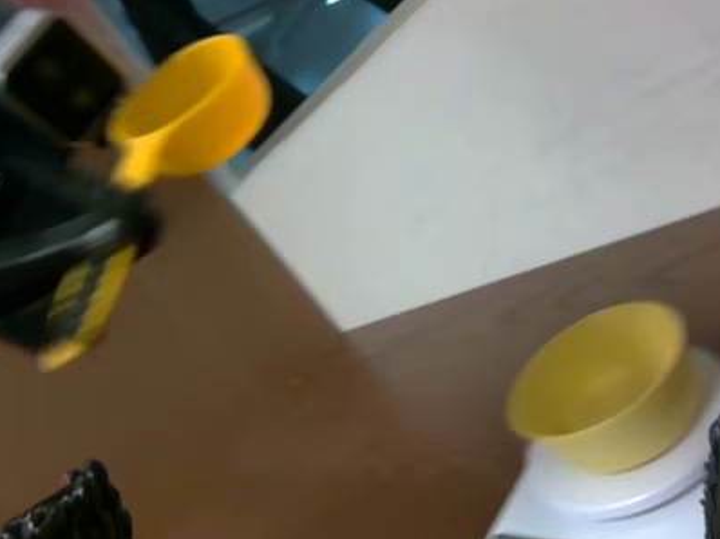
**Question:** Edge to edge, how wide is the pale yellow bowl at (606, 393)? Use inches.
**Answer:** 4.3

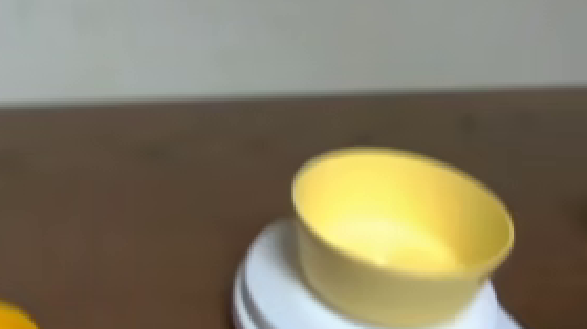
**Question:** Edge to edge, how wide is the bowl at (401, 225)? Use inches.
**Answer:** 4.4

